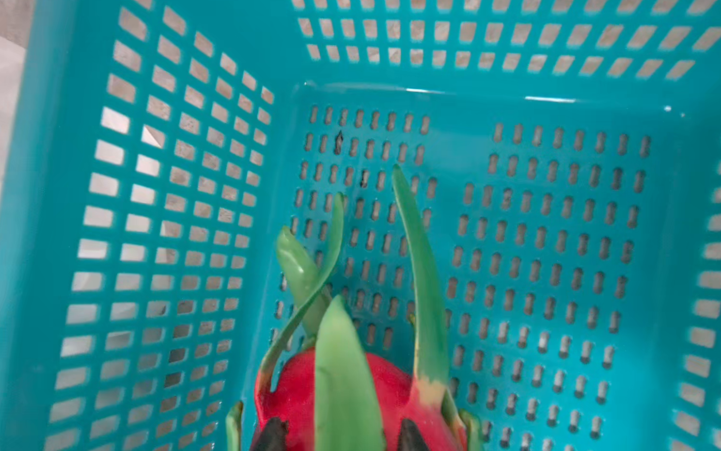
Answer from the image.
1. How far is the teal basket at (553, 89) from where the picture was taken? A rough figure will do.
approximately 16 cm
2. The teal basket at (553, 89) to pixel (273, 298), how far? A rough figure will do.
approximately 17 cm
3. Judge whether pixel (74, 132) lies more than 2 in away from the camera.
yes
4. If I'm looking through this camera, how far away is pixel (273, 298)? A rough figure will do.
approximately 18 cm
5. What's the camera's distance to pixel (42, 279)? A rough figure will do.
approximately 10 cm
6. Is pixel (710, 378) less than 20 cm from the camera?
yes
